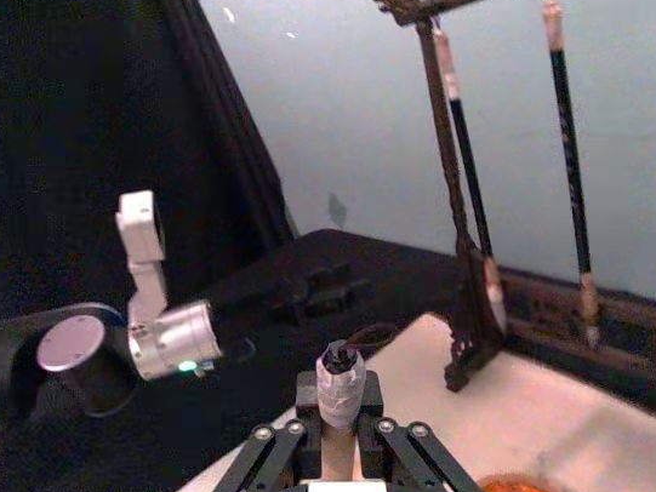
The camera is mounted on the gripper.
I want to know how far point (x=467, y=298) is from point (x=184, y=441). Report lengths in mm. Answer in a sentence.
The actual distance between point (x=467, y=298) and point (x=184, y=441) is close to 342 mm.

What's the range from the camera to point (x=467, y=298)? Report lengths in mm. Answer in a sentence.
The distance between the lens and point (x=467, y=298) is 446 mm.

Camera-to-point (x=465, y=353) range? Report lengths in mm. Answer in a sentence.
In this image, the depth of point (x=465, y=353) is roughly 468 mm.

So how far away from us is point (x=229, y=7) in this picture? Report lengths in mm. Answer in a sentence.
The depth of point (x=229, y=7) is 865 mm.

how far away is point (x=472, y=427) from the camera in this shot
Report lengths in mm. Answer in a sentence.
Point (x=472, y=427) has a depth from the camera of 424 mm.

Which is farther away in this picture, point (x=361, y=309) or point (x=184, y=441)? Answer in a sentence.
Between point (x=361, y=309) and point (x=184, y=441), the more distant from the lens is point (x=361, y=309).

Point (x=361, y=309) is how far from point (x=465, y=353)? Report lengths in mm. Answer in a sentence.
The Euclidean distance from point (x=465, y=353) to point (x=361, y=309) measures 209 mm.

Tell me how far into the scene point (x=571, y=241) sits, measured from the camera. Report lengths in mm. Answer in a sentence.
Relative to the camera, point (x=571, y=241) sits at a depth of 548 mm.

